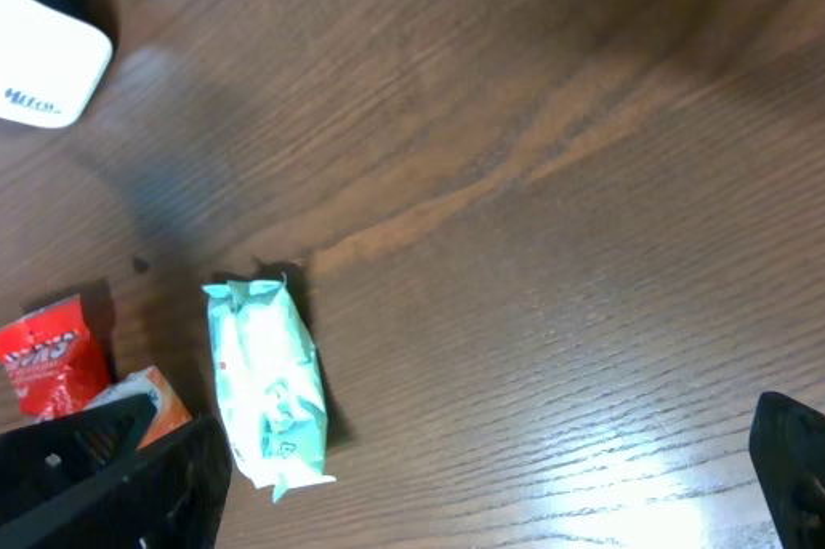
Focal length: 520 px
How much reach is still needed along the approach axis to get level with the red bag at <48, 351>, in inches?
Roughly 8.9 inches
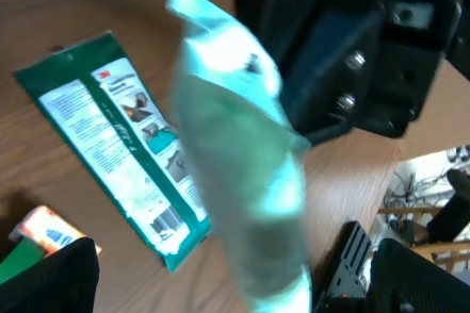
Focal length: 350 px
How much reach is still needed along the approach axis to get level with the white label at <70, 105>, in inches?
Roughly 12.4 inches
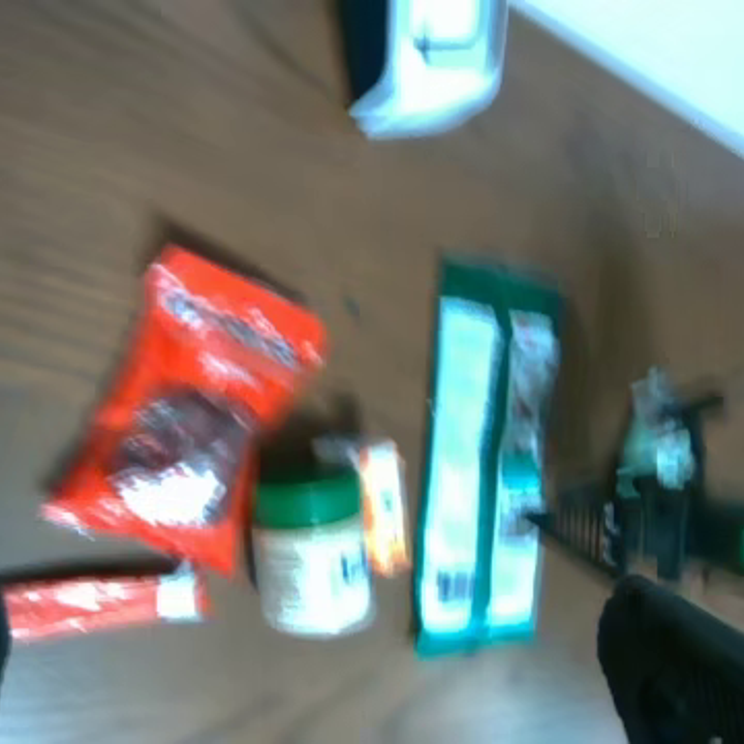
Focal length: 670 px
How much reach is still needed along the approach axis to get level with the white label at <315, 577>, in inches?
Roughly 8.4 inches
